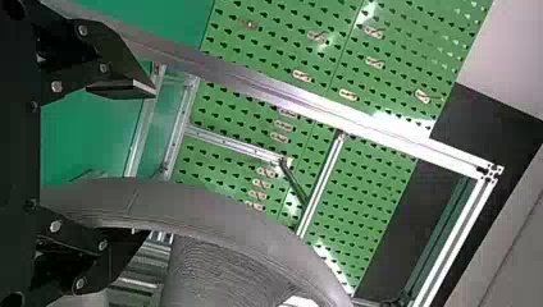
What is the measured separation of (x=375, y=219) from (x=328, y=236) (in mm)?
225

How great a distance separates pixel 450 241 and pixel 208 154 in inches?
35.43

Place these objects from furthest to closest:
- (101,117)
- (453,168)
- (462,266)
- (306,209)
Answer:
1. (462,266)
2. (306,209)
3. (101,117)
4. (453,168)

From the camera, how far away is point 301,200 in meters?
0.738

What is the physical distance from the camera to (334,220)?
1.203 m

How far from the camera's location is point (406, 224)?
1.321 m

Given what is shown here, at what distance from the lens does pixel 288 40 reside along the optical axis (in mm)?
1018

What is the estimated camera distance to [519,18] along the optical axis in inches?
48.78

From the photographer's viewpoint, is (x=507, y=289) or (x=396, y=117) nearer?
(x=396, y=117)

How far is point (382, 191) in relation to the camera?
1.200 m

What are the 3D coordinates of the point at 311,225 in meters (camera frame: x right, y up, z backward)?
(0.178, -0.304, -1.194)

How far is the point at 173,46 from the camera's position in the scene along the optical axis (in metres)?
0.214

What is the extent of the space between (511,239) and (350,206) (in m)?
1.063

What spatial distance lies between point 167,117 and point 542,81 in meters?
1.707

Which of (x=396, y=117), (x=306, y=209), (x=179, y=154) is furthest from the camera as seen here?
(x=396, y=117)

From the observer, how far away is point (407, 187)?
1.264 meters

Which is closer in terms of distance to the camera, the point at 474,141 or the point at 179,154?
the point at 179,154

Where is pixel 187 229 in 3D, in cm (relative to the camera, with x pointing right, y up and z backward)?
(-3.6, -3.2, -12.0)

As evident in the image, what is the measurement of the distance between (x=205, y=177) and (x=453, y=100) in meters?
1.133

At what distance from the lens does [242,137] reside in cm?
107.3

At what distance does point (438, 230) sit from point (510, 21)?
1.470 m

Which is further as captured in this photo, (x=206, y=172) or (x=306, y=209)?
(x=206, y=172)

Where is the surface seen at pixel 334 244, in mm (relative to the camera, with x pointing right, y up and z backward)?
(286, -400, -1230)
